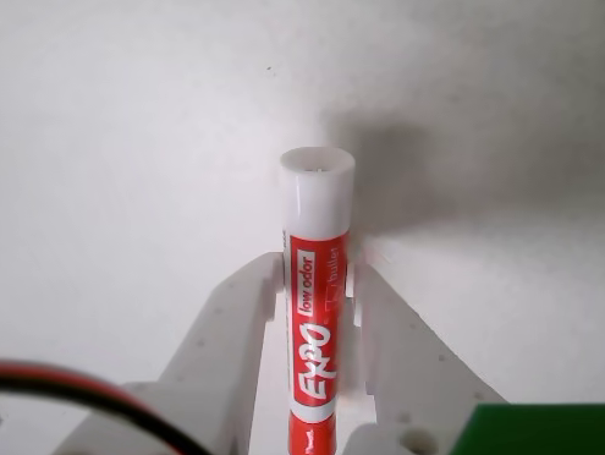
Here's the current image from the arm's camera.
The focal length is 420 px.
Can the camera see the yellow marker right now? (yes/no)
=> No
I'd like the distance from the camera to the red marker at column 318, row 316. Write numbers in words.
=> Fourteen centimetres
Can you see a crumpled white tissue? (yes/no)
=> No
